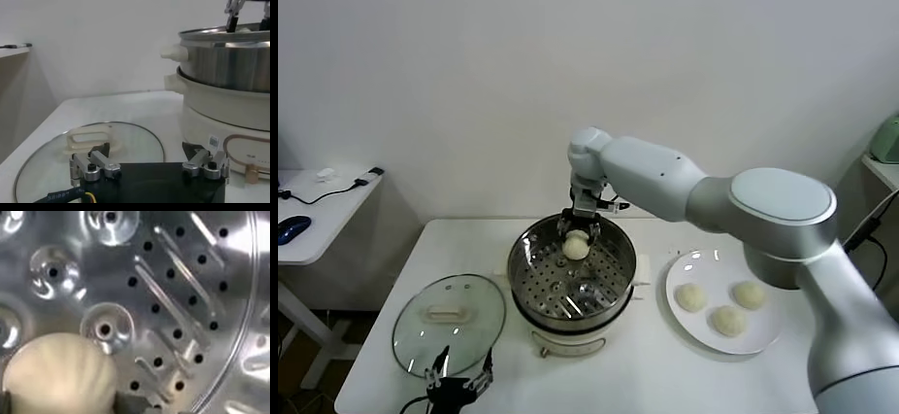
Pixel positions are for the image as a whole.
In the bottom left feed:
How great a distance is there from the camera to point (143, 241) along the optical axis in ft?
0.865

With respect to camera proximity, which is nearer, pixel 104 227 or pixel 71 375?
pixel 71 375

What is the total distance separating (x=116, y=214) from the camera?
255mm

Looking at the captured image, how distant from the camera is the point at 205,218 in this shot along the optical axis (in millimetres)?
275

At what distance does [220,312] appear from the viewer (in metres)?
0.286

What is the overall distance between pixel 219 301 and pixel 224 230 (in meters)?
0.048

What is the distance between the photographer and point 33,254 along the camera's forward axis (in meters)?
0.238

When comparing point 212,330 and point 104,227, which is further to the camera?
point 212,330

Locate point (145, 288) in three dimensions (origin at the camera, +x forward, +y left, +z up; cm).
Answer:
(26.9, -0.6, 1.6)

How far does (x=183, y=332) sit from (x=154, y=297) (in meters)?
0.034

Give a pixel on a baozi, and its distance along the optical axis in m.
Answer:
[60,385], 0.217 m

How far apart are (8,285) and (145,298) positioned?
9.2 cm

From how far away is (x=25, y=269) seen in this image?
0.238 m

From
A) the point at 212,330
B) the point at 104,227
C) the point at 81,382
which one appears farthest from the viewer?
the point at 212,330

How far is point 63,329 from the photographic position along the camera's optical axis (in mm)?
251

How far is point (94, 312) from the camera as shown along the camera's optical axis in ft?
0.846

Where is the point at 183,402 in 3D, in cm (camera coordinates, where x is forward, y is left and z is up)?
(28.5, -3.3, -6.3)
